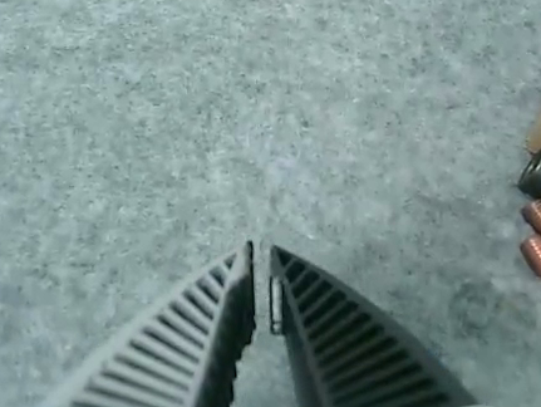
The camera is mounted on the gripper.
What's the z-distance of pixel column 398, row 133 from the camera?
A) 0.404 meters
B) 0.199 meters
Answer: B
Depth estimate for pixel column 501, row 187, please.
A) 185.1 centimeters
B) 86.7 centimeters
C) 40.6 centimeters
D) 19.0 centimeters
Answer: D
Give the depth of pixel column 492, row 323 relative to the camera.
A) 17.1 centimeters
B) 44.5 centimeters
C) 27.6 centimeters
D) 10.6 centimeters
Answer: A
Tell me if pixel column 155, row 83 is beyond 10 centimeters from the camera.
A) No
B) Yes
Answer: B
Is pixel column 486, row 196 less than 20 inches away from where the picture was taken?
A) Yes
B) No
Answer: A
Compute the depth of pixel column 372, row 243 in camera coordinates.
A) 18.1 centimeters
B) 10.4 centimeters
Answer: A
